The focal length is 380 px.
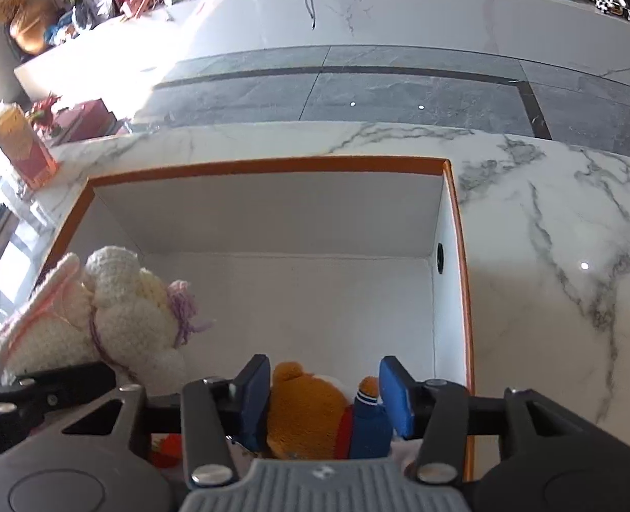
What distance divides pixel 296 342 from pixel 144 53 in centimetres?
183.7

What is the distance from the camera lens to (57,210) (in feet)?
1.51

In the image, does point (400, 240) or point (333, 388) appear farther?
point (400, 240)

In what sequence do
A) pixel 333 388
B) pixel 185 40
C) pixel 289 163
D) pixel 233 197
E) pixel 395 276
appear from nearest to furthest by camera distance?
pixel 333 388 → pixel 289 163 → pixel 233 197 → pixel 395 276 → pixel 185 40

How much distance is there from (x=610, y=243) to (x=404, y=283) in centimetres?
22.9

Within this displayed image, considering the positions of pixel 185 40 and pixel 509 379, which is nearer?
pixel 509 379

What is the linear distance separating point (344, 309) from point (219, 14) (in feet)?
5.15

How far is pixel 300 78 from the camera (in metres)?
1.30

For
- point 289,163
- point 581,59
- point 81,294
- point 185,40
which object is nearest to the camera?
point 81,294

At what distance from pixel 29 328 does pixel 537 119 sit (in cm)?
131.4

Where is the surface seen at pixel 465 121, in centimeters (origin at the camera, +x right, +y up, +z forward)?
(45.2, 41.1, 104.7)

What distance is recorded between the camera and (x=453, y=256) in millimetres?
213

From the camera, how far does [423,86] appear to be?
1178 mm

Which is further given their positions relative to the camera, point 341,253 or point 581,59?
point 581,59

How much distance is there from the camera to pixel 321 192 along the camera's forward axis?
0.27m

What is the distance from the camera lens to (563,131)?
986 millimetres

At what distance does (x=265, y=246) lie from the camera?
1.106ft

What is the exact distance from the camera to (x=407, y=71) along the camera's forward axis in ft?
4.08

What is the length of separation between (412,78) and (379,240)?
44.26 inches

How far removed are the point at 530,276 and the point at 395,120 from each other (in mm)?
892

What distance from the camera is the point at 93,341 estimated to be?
15.8 centimetres

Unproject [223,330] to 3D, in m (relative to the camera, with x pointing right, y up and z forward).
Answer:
(-0.077, -0.062, 0.314)

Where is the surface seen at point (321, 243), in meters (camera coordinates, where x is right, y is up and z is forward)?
(0.005, 0.010, 0.322)
